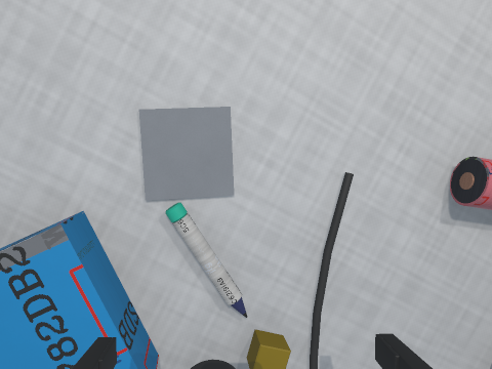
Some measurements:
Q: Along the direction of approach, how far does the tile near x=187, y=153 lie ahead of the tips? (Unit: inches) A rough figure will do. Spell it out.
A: Four inches
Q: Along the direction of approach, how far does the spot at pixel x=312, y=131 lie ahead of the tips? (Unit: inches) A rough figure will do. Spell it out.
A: Four inches
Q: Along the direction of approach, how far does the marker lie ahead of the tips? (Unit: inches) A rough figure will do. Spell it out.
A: Three inches
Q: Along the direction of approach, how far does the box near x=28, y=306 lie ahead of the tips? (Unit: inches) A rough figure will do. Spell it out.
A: Two inches
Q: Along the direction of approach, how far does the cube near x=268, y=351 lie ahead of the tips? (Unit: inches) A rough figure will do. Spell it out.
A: Three inches
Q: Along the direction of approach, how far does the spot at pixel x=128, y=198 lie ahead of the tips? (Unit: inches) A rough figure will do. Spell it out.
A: Four inches
